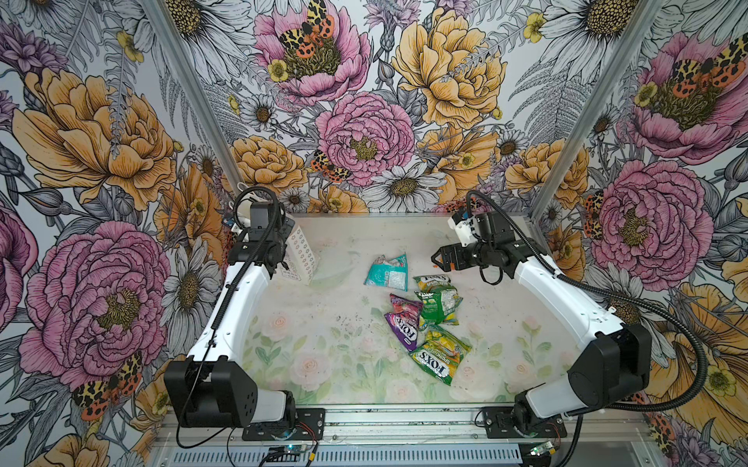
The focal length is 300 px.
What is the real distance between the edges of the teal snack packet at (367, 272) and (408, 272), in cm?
14.4
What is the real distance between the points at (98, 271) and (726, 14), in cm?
134.0
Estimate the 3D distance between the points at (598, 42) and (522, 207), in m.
0.61
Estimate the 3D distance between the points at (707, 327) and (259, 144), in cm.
128.7
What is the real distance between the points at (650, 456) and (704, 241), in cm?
53.0
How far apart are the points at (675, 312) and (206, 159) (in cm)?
134.5
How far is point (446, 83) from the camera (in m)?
0.88
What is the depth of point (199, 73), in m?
0.85
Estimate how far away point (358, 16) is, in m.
0.76
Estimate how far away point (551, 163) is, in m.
1.09
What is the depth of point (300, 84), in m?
0.88
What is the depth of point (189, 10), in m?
0.74
